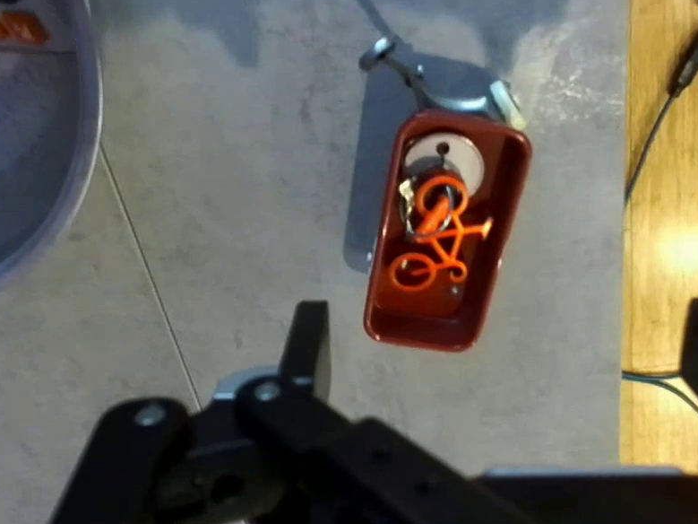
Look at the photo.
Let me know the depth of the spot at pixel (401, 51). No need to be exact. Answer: approximately 26 cm
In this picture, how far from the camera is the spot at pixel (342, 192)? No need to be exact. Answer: approximately 29 cm
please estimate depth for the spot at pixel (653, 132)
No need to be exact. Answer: approximately 106 cm
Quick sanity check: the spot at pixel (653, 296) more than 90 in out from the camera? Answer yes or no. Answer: no
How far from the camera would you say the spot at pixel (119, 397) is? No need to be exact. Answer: approximately 36 cm
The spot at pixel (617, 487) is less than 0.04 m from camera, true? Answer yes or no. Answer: no
